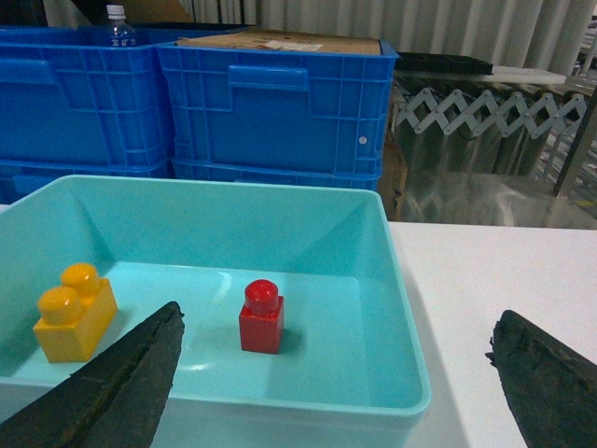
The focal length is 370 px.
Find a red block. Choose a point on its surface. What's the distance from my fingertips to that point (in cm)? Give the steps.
Where the fingertips would meet: pixel (338, 318), depth ≈ 10.1 cm
Red block: pixel (262, 317), depth ≈ 28.7 cm
Forward = object depth - fingertip depth = 28.7 - 10.1 = 18.6 cm
Right of the fingertips ≈ -4.2 cm
Down from the fingertips ≈ 4.2 cm
Total distance = sqrt(forward^2 + right^2 + down^2) = sqrt(18.6^2 + (-4.2)^2 + 4.2^2) = 19.5 cm
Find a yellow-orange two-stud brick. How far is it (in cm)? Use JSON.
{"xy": [75, 312], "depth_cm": 27.5}
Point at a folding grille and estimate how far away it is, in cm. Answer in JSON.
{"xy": [486, 117], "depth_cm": 126.3}
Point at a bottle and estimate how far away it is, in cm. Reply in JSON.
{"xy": [116, 27], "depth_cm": 73.8}
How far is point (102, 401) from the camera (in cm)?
6.6
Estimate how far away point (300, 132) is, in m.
0.518
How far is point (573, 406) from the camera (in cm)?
7.4
